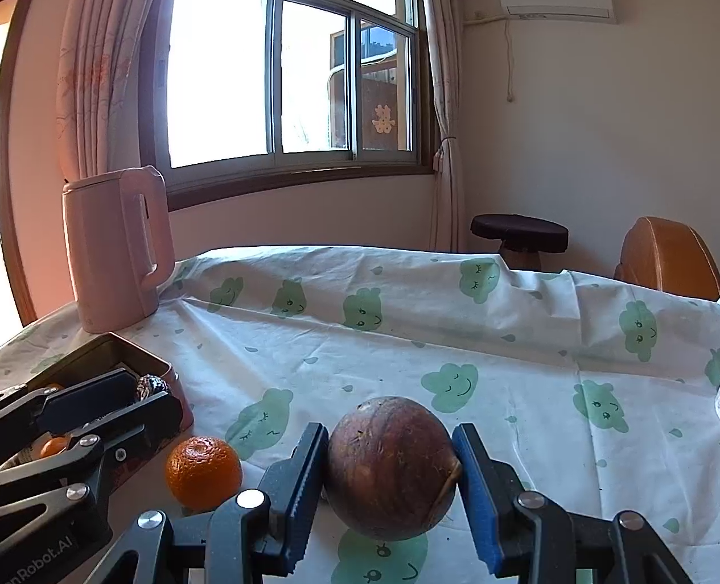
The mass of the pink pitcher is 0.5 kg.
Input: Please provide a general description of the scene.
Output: A robotic gripper holds a round brown object above a table covered with a white cloth bearing green cartoon patterns. An orange citrus fruit, a container and a pink pitcher are positioned to the left. A window with curtains, a dark-topped stool and a brown chair back are visible in the background.
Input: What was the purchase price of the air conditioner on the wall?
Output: The photo cannot show its price.
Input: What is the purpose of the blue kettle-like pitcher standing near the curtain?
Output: The pitcher is pink, not blue.
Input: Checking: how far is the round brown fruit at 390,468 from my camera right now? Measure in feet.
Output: 0.3
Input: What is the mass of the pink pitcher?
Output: It is 0.5 kg.
